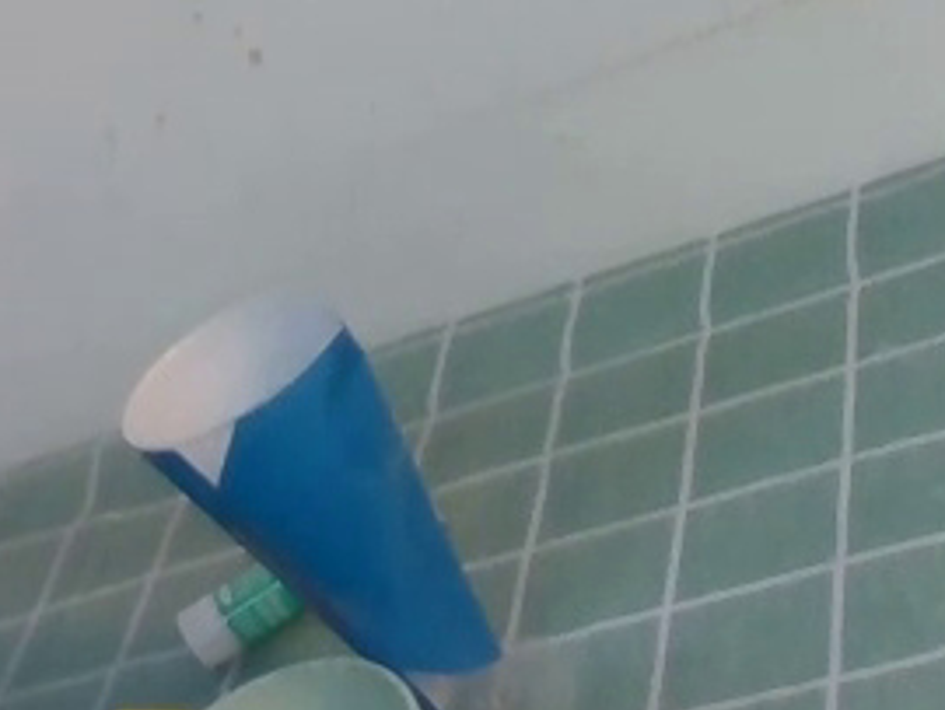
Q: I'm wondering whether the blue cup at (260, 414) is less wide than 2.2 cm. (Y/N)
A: N
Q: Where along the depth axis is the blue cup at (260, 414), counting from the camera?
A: ~18.4 in
